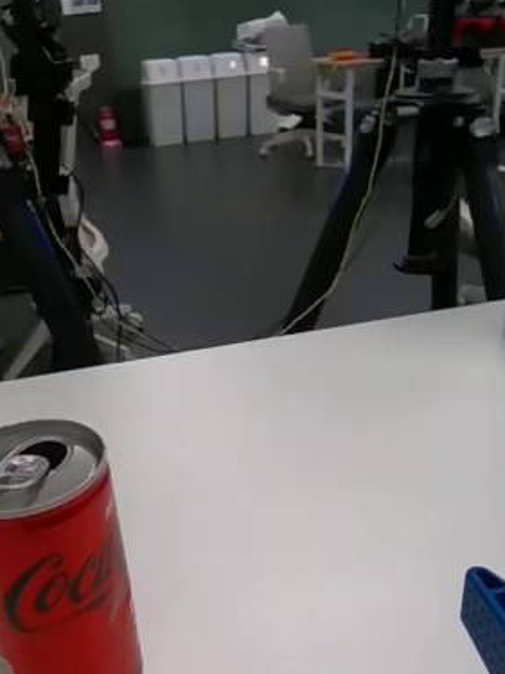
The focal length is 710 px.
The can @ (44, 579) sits 0.20m from the camera.
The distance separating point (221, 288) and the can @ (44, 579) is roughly 2.95m.
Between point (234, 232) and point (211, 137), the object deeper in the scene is point (211, 137).
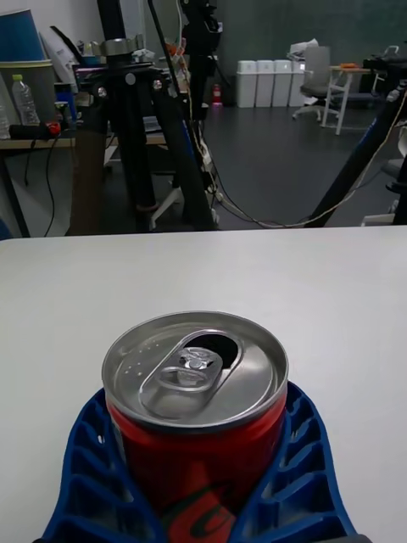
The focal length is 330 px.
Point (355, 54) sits 5.64m from the camera.
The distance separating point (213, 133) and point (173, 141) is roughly 4.26m.
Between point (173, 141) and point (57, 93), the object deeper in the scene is point (57, 93).
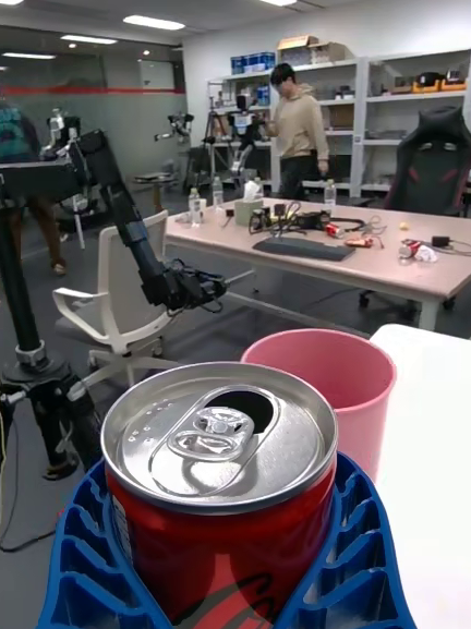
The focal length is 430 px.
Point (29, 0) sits 5.31m from the camera.
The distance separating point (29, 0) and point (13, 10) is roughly 0.48m.
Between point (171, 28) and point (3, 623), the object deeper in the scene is point (171, 28).
